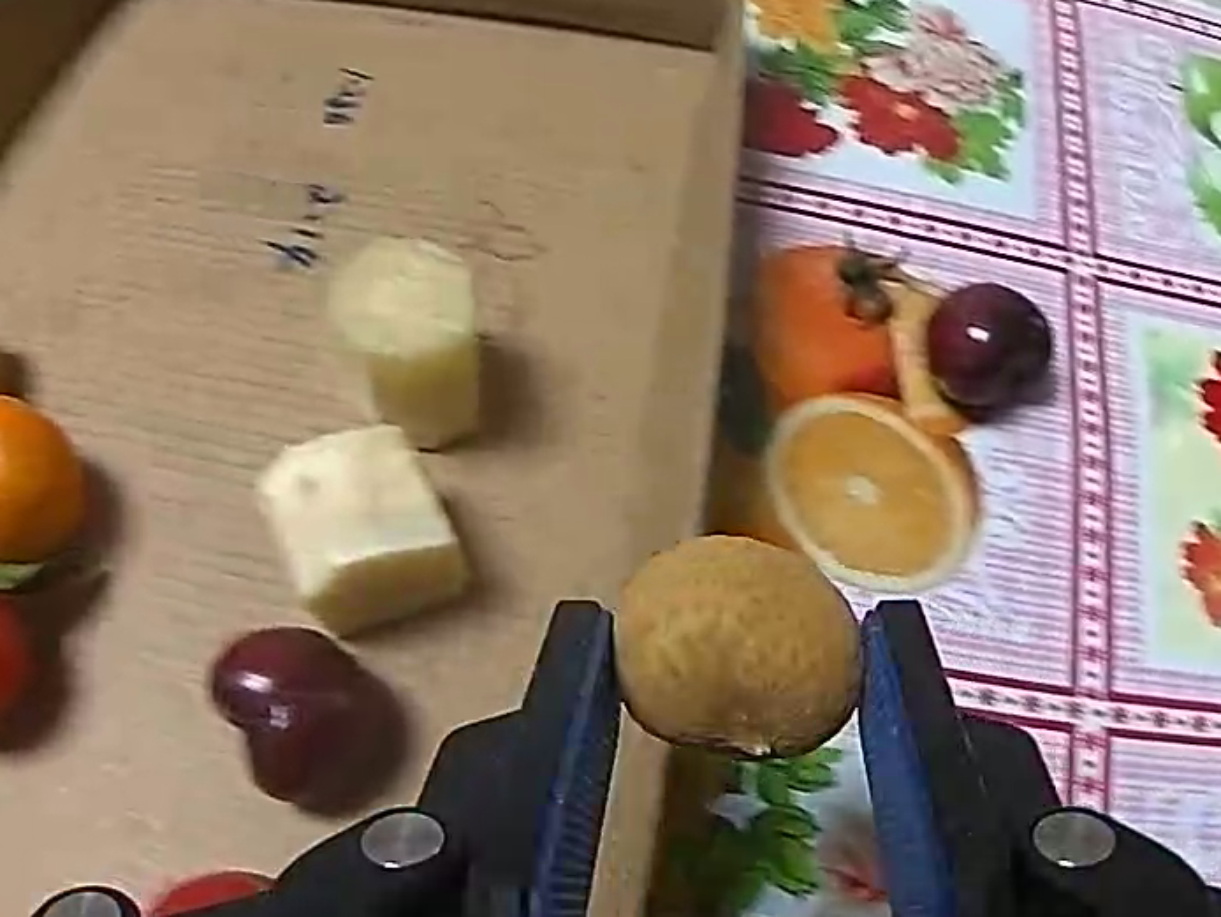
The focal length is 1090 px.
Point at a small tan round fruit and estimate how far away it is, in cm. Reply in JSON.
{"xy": [734, 648], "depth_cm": 11.1}
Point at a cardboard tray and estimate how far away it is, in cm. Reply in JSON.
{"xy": [217, 85], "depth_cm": 27.0}
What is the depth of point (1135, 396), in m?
0.251
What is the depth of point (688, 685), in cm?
11.1
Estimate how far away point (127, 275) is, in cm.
22.9
